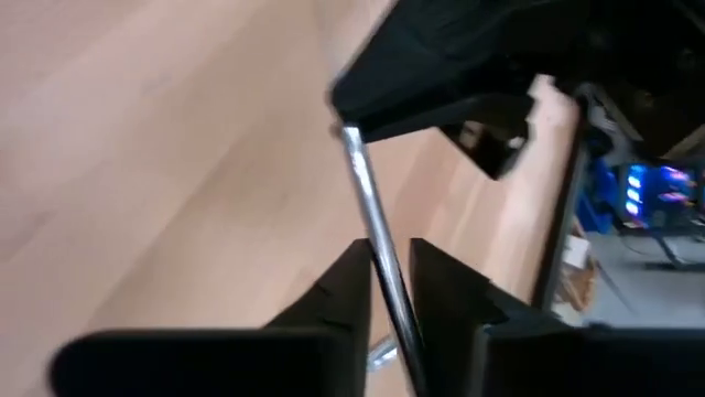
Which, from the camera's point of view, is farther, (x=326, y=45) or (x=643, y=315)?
(x=643, y=315)

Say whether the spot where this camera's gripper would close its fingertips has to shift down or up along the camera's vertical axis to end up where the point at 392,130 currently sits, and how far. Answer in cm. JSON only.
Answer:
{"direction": "up", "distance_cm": 4.2}

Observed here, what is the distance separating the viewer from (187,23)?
0.775ft

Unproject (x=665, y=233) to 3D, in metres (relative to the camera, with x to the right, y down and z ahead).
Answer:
(2.266, 0.269, 2.562)

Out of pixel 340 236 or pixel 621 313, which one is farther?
pixel 621 313

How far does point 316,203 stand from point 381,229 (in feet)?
0.585

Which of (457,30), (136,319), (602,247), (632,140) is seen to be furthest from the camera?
(602,247)

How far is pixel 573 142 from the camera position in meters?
0.555

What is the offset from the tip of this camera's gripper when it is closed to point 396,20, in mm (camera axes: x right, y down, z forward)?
(4, -76, 9)

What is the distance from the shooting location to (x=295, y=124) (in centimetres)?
27.5

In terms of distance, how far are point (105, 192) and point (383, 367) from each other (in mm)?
241

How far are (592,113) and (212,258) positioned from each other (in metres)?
0.606

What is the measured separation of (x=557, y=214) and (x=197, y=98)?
0.473 m

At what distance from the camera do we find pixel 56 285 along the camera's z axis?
0.599 feet

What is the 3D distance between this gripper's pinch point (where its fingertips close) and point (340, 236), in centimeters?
18.0

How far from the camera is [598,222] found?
7.043 ft

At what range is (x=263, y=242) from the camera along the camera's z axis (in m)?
0.250

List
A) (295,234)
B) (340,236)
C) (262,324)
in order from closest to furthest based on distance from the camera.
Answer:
(262,324) < (295,234) < (340,236)

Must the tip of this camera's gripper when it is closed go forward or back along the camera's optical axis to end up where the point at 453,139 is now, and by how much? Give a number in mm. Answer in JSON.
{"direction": "forward", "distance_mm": 109}

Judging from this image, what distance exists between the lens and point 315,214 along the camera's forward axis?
0.277 m

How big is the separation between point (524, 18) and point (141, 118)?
0.681ft

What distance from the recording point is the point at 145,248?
0.681 ft

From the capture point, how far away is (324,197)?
282mm

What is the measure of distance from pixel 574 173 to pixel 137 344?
0.600 meters

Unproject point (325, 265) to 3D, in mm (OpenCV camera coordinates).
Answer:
(-20, 53, 276)

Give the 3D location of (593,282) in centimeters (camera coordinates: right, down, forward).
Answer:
(132.4, 47.5, 194.7)

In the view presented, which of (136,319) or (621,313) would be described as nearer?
(136,319)
